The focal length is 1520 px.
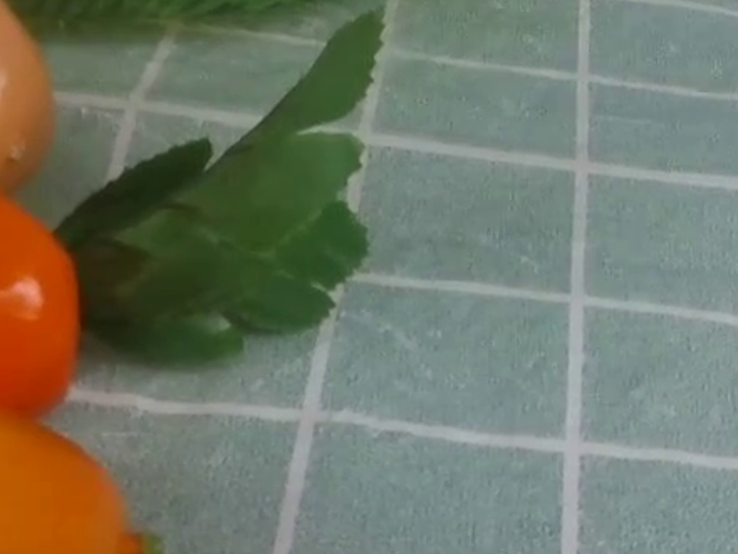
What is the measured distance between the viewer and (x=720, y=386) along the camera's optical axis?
0.941 ft

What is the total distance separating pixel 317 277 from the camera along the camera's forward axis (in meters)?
0.280

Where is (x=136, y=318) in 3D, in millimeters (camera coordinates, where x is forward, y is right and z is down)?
(281, -41, 7)

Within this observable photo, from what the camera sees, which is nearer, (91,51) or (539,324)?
(539,324)

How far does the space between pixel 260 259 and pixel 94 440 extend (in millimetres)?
42

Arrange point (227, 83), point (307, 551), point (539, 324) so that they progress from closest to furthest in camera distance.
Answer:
point (307, 551), point (539, 324), point (227, 83)

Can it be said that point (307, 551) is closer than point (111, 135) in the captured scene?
Yes

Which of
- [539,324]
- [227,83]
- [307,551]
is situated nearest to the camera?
[307,551]

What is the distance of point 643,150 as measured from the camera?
0.342 meters

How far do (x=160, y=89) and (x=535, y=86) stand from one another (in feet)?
0.277

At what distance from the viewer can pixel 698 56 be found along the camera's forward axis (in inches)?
14.61

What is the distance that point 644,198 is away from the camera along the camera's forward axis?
329mm

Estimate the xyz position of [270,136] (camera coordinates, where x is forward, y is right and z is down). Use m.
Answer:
(0.270, -0.017, -0.024)

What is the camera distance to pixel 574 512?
0.264 m

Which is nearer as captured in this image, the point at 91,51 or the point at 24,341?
the point at 24,341

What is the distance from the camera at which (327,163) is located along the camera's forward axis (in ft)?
0.869

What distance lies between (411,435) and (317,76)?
6.7 centimetres

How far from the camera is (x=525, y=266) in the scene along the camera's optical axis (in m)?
0.312

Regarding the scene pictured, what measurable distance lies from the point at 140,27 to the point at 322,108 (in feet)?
0.352

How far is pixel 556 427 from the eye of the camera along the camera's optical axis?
279 mm

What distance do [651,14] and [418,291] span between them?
12.3cm

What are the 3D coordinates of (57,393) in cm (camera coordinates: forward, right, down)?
(26.7, -5.1, 2.0)

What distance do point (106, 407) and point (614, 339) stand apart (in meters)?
0.095
